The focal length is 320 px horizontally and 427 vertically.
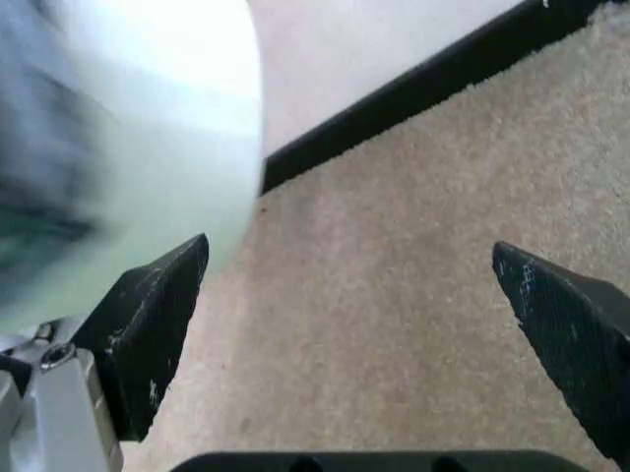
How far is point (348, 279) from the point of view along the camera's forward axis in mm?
412

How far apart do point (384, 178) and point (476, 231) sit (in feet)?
0.467

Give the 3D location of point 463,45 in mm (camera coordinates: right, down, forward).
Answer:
(182, -173, 378)

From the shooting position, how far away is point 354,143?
0.497m

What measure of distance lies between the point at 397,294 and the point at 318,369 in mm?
117

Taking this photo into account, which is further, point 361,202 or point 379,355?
point 361,202

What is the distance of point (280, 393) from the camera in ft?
1.344

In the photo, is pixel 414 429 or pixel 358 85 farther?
pixel 358 85

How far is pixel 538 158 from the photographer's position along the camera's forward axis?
31.8cm

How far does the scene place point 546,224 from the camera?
29.1 cm

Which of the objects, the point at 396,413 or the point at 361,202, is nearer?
the point at 396,413

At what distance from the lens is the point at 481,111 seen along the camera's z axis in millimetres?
381

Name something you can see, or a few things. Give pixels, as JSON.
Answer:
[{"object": "trash bin", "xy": [138, 138]}]

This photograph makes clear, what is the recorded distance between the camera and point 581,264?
0.264 m

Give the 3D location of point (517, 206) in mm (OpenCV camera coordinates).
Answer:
(205, -25, 314)

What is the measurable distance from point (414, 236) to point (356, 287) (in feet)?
0.276

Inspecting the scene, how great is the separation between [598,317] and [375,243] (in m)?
0.335

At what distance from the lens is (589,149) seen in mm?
292
